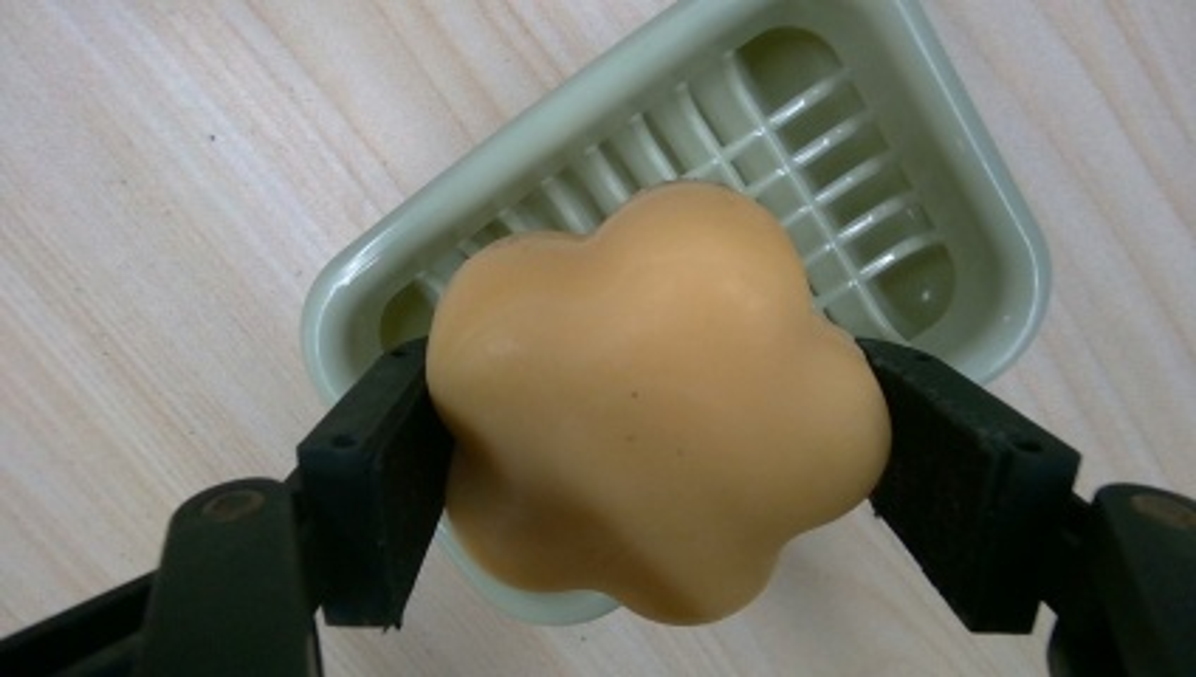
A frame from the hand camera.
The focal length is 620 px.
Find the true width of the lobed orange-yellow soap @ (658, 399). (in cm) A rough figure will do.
6 centimeters.
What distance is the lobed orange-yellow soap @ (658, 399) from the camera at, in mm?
72 millimeters.
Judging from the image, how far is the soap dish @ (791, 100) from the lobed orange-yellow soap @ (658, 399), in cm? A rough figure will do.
8 centimeters.
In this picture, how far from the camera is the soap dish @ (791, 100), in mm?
118 millimeters.
